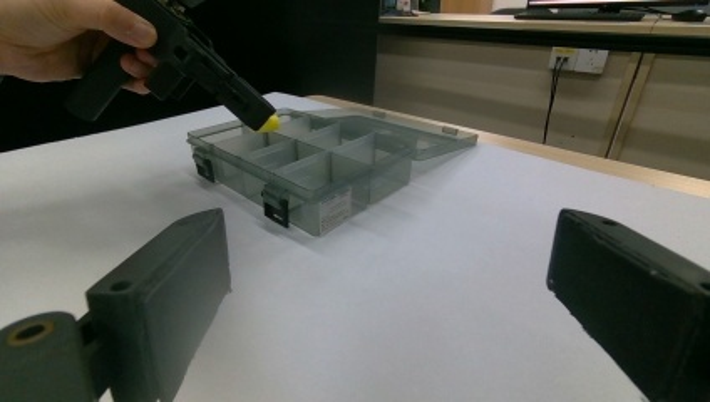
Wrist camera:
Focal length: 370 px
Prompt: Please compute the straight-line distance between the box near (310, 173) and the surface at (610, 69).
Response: 52.0 in

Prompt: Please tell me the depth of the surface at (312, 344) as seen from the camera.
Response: 7.6 in

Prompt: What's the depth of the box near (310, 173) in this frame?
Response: 12.4 in

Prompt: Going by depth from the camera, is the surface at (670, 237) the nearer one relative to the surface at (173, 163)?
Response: yep

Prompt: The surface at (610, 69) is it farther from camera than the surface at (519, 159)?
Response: yep

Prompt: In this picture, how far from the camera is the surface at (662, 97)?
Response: 45.5 in

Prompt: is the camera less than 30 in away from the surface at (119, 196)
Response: yep

